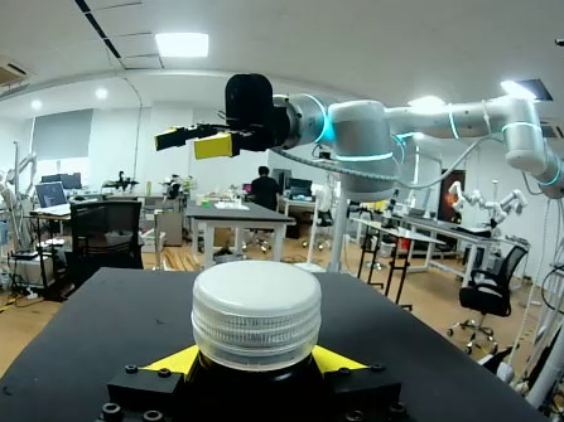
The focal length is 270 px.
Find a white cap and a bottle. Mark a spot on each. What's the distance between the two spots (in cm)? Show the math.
White cap: pixel (255, 309), depth ~ 7.0 cm
Bottle: pixel (255, 388), depth ~ 7.6 cm
Gap in the image plane ~ 2.8 cm
Depth gap = 7.6 - 7.0 = 0.6 cm
Straight-line distance = sqrt(gap in the image plane**2 + depth gap**2) = sqrt(2.8**2 + 0.6**2) = 2.9 cm
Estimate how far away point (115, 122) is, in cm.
352.1
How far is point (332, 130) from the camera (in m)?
0.402
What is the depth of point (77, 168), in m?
3.561
